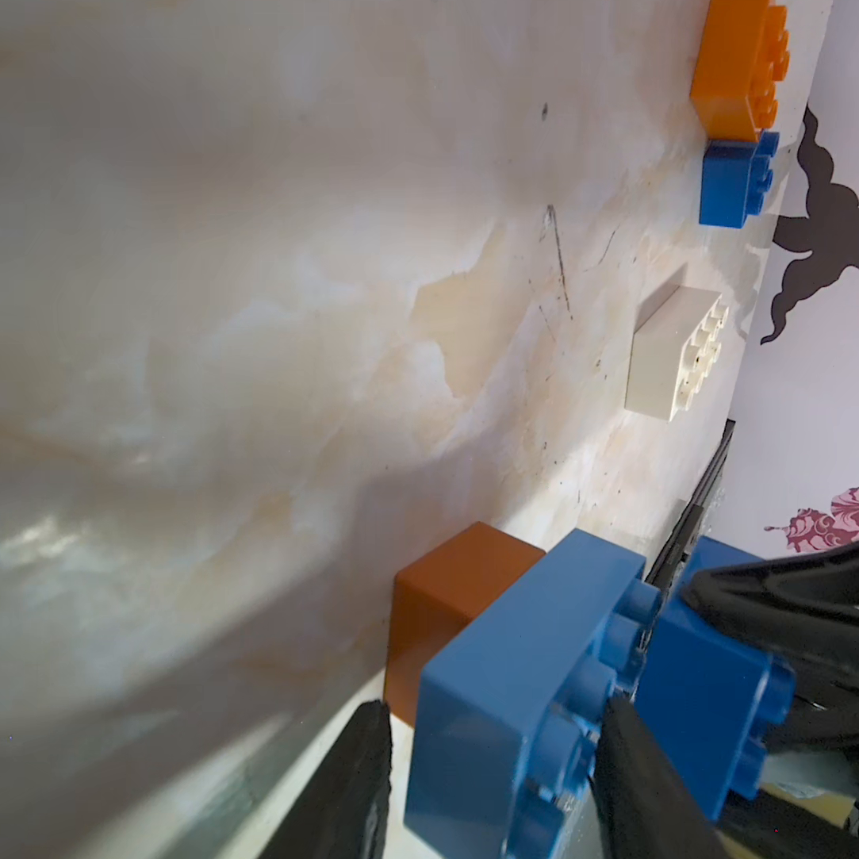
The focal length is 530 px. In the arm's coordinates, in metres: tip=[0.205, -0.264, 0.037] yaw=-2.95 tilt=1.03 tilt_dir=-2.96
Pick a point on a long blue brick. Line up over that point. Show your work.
Long blue brick: pixel (487, 624)
Where the gripper would land: (405, 685)
Gap right in the image ~ 0.005 m
Gap up in the image ~ 0.019 m
Image right, in the arm's axes = (cos(yaw), sin(yaw)) = (cos(-2.95), sin(-2.95)) = (-0.982, -0.190)
Image up, in the arm's axes = (-sin(yaw), cos(yaw)) = (0.190, -0.982)
Move = gap right * image right + gap up * image up = 0.005 * (-0.982, -0.190) + 0.019 * (0.190, -0.982) = (-0.001, -0.020) m
Target = tip + move = (0.205, -0.264) + (-0.001, -0.020) = (0.204, -0.284) m
Distance to move = sqrt((-0.001)**2 + (-0.020)**2) = 0.02002 m
Lined up before the move (within 0.02 m)? 0.02002 >= 0.02, so no
